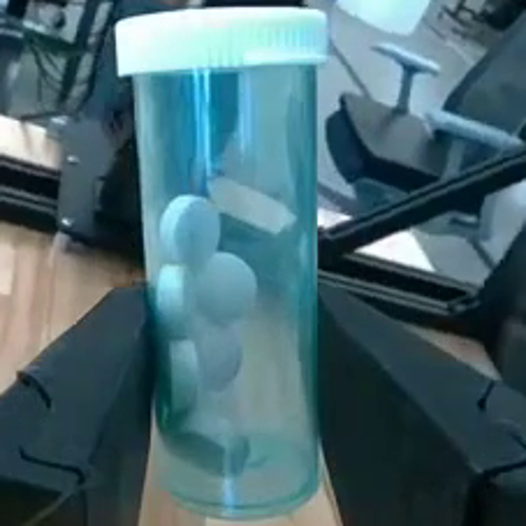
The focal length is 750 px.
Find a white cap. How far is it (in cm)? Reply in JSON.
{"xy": [258, 35], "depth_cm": 8.5}
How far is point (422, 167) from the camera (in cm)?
232.2
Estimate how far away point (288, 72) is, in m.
0.089
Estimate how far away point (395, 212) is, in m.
0.648
